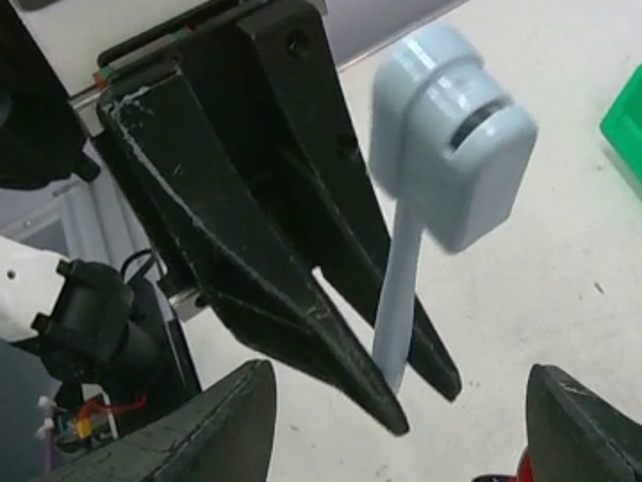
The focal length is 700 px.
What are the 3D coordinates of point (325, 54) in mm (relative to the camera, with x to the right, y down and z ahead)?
(2, -53, 207)

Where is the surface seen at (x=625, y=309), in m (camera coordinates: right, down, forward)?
(0.244, 0.054, 0.537)

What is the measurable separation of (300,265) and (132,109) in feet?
0.20

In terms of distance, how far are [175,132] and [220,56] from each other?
2.8 centimetres

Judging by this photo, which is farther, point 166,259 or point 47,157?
point 47,157

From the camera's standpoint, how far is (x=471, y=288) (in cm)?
60.1

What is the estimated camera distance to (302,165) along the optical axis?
21.2 centimetres

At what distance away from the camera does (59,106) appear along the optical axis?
12.17 inches

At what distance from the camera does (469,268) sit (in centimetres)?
61.3

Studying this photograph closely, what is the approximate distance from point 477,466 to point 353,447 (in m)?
0.10

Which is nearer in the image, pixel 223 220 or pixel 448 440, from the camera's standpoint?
pixel 223 220

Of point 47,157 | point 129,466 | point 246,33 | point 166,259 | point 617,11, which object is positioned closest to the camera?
point 129,466

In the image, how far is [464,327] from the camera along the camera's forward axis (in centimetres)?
58.2

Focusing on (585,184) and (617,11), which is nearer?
(585,184)

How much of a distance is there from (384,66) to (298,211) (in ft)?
0.45

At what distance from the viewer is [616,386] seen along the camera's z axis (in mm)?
506

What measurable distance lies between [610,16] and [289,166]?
2.028 feet

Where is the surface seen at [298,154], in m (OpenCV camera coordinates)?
(-0.006, -0.025, 0.210)

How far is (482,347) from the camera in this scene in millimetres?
567

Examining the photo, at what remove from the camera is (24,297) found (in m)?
0.55

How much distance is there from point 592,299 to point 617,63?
26.4 cm

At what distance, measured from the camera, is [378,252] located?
8.29 inches

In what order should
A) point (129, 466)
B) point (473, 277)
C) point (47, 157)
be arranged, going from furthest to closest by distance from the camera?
point (473, 277) → point (47, 157) → point (129, 466)
